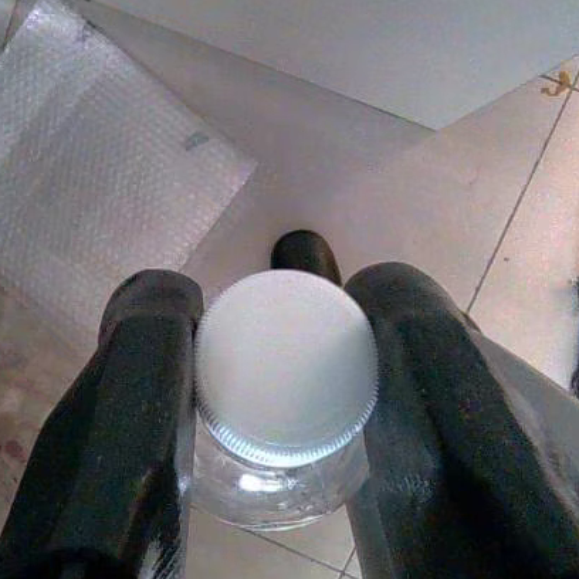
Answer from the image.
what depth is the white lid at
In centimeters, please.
Roughly 8.1 cm from the viewpoint.
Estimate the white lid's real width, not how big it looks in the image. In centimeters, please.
2.5 cm
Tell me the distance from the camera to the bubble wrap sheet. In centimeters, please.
About 63.4 cm from the camera.
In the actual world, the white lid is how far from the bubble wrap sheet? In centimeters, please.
Estimated: 59.3 cm.
